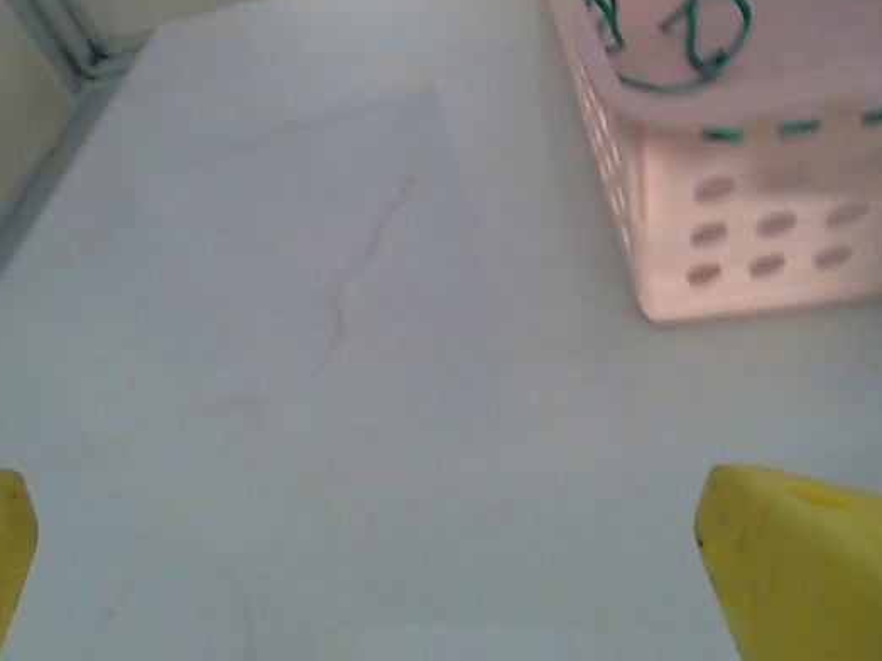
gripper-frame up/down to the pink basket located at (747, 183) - 2.4 centimeters up
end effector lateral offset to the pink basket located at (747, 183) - 8.3 centimeters to the right
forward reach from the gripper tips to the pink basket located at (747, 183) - 6.6 centimeters
